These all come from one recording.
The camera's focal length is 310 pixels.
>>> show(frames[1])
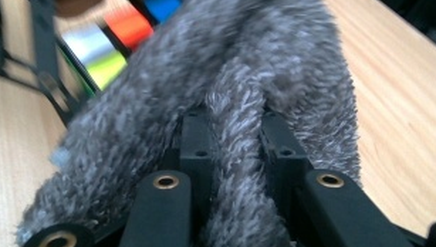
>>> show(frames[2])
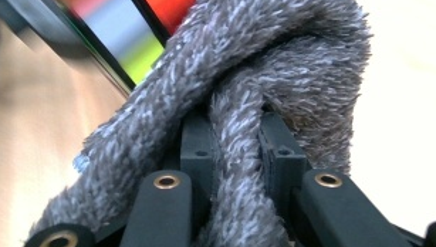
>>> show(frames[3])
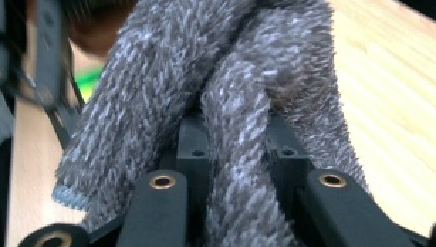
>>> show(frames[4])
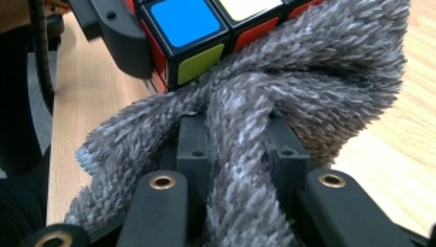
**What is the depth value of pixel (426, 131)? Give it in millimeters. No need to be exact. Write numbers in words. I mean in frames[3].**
three hundred eleven millimetres

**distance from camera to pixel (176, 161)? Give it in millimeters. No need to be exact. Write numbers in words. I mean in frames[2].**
eighty-seven millimetres

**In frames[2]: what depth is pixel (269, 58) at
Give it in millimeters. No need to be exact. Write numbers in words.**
ninety-eight millimetres

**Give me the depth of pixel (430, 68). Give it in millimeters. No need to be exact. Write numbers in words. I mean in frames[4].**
three hundred five millimetres

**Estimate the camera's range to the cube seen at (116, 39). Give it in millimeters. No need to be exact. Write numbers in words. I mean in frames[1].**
one hundred twenty-two millimetres

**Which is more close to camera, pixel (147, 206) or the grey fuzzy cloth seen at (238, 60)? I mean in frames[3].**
pixel (147, 206)

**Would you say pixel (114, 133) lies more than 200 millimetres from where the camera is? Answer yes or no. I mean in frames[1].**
no

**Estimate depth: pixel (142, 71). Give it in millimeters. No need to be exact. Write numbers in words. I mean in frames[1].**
eighty-four millimetres

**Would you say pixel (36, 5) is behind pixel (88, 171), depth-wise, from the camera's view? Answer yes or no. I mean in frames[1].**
yes

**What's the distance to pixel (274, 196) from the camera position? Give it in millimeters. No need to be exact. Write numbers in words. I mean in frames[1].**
eighty millimetres

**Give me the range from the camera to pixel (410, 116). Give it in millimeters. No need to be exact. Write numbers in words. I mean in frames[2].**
two hundred thirty-three millimetres

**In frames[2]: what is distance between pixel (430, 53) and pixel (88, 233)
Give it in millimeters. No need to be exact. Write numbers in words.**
three hundred eighteen millimetres

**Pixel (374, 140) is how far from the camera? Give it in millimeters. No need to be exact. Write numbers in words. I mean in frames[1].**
three hundred three millimetres

